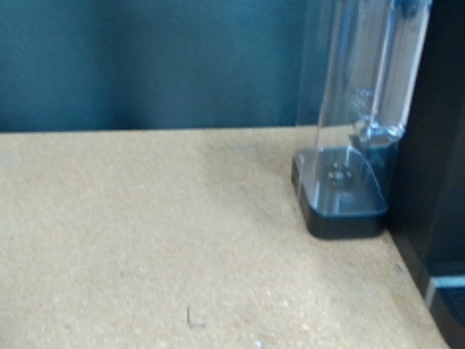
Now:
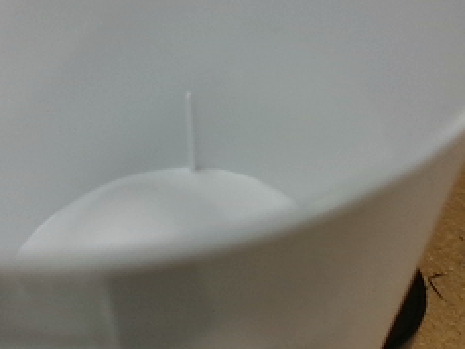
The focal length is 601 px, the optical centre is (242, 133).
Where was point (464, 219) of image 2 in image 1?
out of view
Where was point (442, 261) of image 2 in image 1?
out of view
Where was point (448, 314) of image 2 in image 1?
out of view
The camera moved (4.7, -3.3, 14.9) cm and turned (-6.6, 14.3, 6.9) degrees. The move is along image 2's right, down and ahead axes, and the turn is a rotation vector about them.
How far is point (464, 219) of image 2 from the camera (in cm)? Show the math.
In image 1: out of view, so can't triangulate
Depth ≈ 46.7 cm
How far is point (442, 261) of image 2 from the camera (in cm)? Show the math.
In image 1: out of view, so can't triangulate
Depth ≈ 43.2 cm
